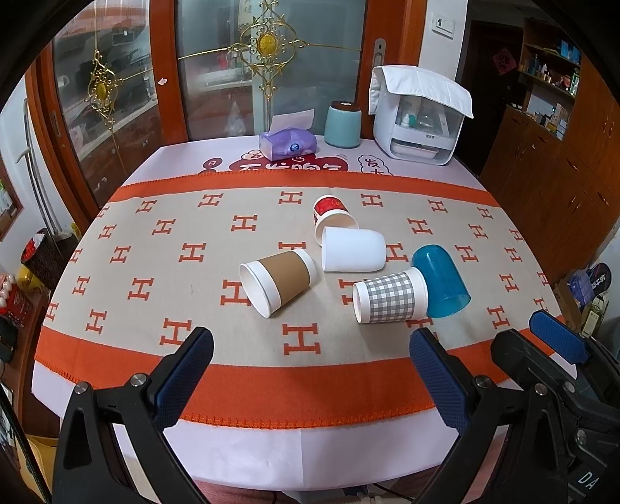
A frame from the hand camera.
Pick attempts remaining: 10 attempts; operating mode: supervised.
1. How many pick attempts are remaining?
10 attempts
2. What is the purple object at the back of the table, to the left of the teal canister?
It is a purple pack of tissues with a tissue protruding from the top.
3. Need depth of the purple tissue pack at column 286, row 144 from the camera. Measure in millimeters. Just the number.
562
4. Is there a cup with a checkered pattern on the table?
Yes, there is.
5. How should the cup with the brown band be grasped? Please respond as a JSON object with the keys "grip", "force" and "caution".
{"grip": "close the jaws across the sides of the cup", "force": "gentle", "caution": "avoid crushing the thin wall or letting the cup roll"}
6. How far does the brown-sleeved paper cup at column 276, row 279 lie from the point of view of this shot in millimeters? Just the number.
278
